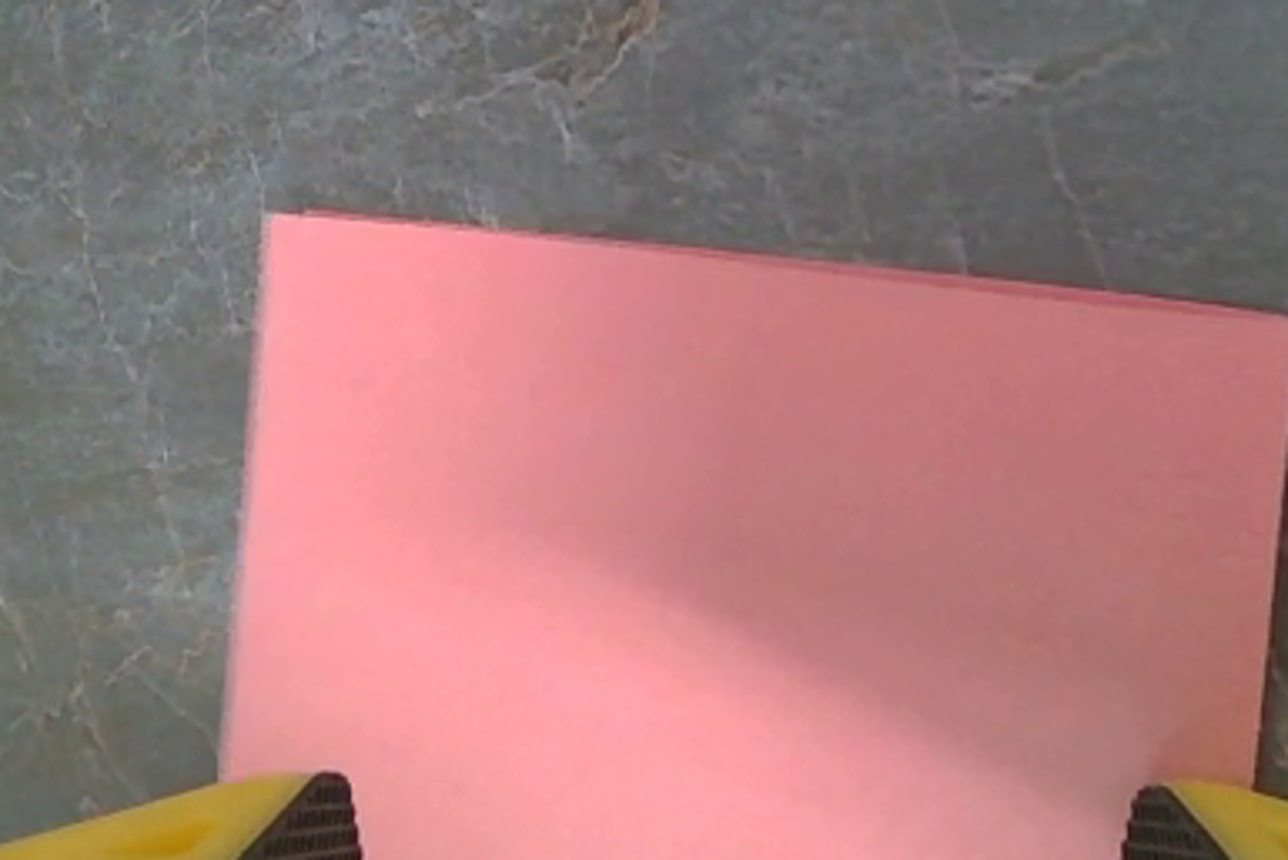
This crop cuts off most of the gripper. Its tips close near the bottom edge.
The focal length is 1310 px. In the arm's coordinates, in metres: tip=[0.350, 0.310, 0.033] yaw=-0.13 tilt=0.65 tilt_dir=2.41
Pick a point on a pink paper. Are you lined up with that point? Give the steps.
Pink paper: at (744, 624)
Where the gripper would land if lowered vertically: (837, 765)
Offset right in the image ≈ -0.008 m
Offset up in the image ≈ 0.011 m
Image right, in the arm's axes = (cos(yaw), sin(yaw)) = (cos(-0.13), sin(-0.13)) = (0.992, -0.130)
Image up, in the arm's axes = (-sin(yaw), cos(yaw)) = (0.130, 0.992)
Move = offset right × image right + offset up × image up = -0.008 × (0.992, -0.130) + 0.011 × (0.130, 0.992) = (-0.007, 0.012) m
Goal = tip + move = (0.350, 0.310) + (-0.007, 0.012) = (0.343, 0.322) m
Length of the move = √((-0.007)² + 0.012²) = 0.014 m
Lined up (within 0.02 m)? 0.014 < 0.02, so yes
